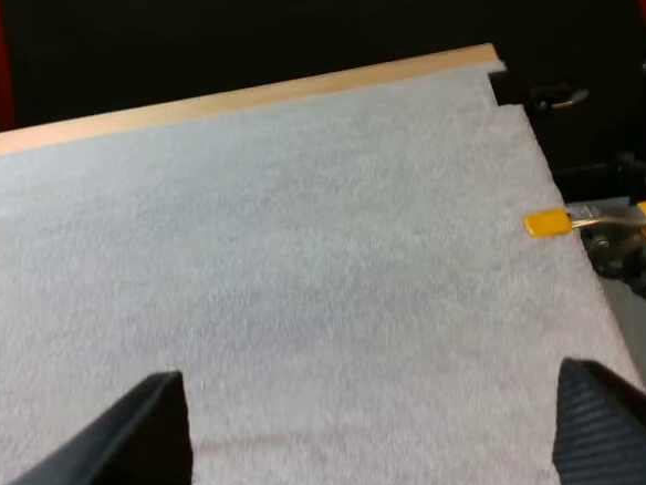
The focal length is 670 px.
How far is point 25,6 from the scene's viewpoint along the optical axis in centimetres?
112.2

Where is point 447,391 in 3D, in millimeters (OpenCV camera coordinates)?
(77, 93, 418)

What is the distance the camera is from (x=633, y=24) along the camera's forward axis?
3.541 ft

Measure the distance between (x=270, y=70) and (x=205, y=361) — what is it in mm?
752

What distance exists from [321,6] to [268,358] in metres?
0.776

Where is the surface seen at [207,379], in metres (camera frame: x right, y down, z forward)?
(-0.081, 0.096, 0.472)

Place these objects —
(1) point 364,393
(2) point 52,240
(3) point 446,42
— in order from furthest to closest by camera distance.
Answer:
(3) point 446,42 > (2) point 52,240 > (1) point 364,393

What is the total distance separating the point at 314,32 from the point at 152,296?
69.0 centimetres

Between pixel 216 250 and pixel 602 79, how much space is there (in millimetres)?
817

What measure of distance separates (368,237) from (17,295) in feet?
1.024

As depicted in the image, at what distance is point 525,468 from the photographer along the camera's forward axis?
0.372 m

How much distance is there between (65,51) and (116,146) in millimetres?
502

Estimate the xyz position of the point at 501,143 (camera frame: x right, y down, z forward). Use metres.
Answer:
(0.160, -0.089, 0.605)

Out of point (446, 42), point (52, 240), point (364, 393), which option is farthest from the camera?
point (446, 42)

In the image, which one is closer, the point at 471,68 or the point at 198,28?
the point at 471,68

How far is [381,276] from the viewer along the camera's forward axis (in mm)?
506

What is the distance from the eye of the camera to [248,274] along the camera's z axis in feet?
1.775

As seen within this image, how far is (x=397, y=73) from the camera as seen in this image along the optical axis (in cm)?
76.2

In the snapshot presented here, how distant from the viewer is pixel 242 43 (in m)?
1.121

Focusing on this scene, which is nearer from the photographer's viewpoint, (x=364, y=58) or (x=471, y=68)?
(x=471, y=68)

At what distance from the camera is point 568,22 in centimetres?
108.5

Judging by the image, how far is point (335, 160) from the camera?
0.633 meters

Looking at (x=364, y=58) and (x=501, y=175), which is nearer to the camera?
(x=501, y=175)
